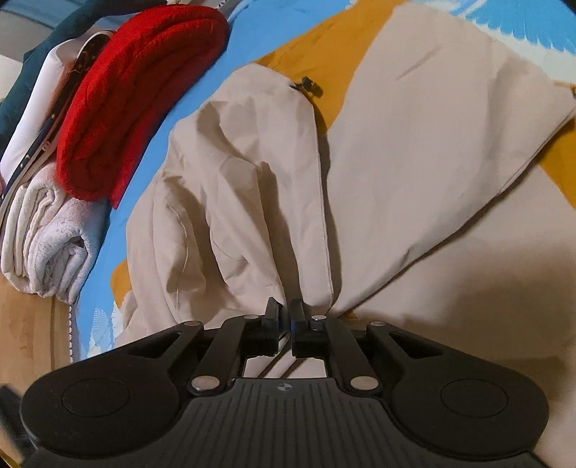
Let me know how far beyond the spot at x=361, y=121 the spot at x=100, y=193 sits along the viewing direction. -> approx. 42cm
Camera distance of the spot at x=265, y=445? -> approx. 4cm
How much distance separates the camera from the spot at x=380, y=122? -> approx. 16cm
